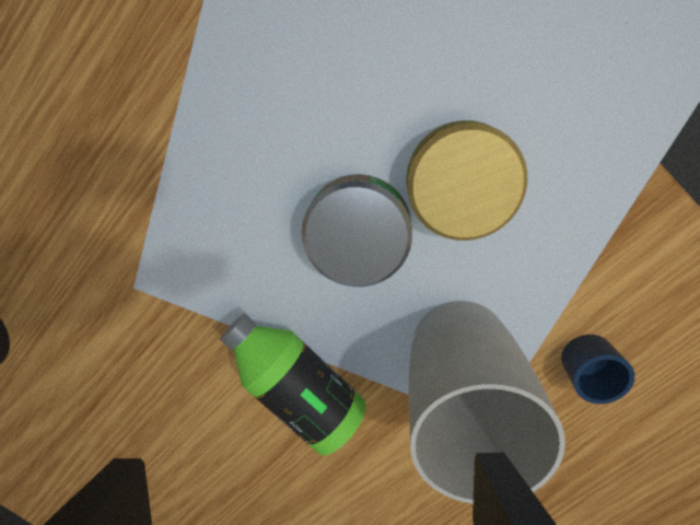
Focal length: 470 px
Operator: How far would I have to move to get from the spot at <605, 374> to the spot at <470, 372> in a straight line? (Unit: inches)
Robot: 7.4
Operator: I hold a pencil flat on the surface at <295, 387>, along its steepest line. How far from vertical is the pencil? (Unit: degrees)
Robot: 61
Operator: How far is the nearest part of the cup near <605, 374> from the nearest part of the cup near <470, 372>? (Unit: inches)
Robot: 1.7
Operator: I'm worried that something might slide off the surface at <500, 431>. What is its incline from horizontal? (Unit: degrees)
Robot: 88
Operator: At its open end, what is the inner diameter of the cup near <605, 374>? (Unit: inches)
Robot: 1.5
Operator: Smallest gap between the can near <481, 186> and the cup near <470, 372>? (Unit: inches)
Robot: 2.4
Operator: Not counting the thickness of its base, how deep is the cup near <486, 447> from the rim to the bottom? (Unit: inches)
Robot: 4.9
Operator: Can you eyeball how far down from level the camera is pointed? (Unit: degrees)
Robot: 68
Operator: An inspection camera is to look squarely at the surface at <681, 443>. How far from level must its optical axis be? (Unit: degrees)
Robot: 90
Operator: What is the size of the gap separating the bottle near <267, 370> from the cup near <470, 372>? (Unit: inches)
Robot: 2.0
